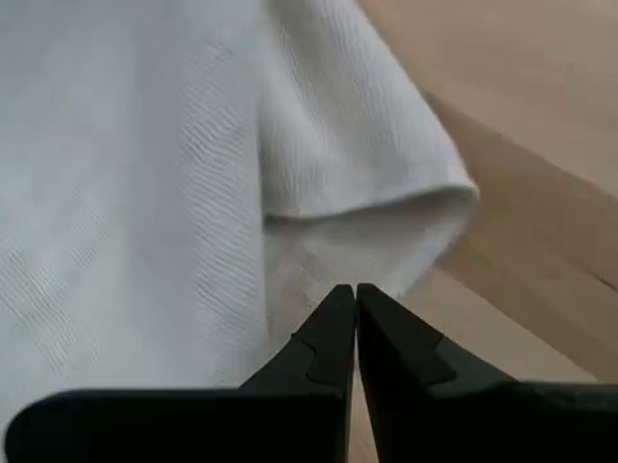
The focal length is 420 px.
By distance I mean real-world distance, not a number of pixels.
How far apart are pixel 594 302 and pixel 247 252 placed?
0.106 meters

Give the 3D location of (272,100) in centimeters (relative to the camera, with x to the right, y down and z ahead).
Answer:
(-1.3, -4.5, 14.5)

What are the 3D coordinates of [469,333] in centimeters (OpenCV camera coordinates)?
(4.8, 3.1, 12.4)

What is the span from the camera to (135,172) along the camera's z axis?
0.165m

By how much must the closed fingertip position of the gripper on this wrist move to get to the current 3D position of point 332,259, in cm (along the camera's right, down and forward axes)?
(-0.5, -1.0, 3.2)

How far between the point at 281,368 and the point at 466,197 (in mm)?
89

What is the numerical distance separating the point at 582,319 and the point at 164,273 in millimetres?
137

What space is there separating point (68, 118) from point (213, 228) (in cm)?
9.1

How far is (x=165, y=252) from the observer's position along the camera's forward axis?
0.509 feet

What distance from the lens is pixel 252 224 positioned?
143 millimetres

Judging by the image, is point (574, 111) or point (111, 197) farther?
point (111, 197)

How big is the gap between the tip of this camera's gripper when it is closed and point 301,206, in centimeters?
4.5

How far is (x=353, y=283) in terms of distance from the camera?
0.137 m

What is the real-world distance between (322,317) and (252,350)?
0.066 meters

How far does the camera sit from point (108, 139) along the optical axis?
0.172 m

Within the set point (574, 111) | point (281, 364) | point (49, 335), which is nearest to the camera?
point (281, 364)

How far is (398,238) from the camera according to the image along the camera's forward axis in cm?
13.4

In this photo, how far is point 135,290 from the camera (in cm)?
16.2

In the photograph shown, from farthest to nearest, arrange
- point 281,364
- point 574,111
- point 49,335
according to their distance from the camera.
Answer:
point 49,335 → point 574,111 → point 281,364

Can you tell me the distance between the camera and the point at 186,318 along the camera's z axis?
14.9 cm

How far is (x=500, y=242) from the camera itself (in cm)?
12.3

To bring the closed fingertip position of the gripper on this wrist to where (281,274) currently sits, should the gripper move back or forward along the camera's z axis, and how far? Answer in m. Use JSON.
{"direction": "forward", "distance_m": 0.038}

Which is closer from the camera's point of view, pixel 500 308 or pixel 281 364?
pixel 281 364

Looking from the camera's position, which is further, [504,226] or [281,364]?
[504,226]

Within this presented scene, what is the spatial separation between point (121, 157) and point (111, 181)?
1.1 cm

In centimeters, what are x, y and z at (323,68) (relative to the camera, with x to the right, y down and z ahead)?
(0.5, -5.5, 14.2)

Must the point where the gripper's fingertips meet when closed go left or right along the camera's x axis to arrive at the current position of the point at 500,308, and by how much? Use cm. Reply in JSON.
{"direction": "right", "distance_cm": 4.4}
